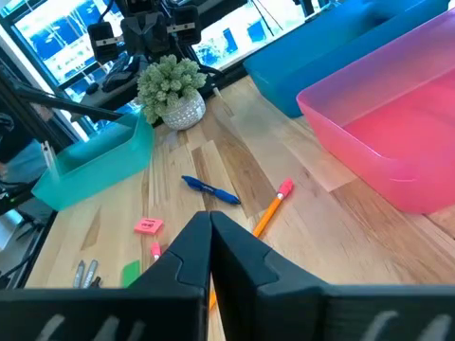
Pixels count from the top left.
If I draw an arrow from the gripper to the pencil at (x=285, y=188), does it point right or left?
right
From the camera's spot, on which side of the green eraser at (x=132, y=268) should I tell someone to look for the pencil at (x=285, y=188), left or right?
right
